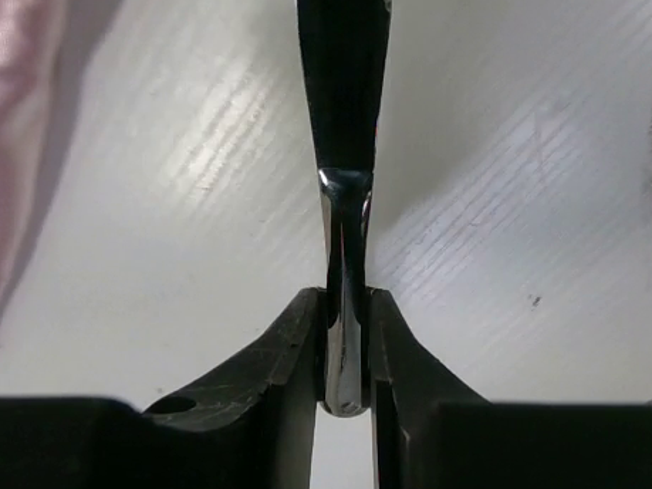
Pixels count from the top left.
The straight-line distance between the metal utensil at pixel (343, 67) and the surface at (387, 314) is 2.1 inches.
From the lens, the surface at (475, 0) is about 5.0 inches away.
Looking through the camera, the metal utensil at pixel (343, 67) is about 3.9 inches away.
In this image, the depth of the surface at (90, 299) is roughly 7.7 inches.
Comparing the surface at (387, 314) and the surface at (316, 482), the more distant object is the surface at (316, 482).
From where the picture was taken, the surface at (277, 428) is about 3.0 inches away.
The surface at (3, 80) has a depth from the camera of 5.9 inches.
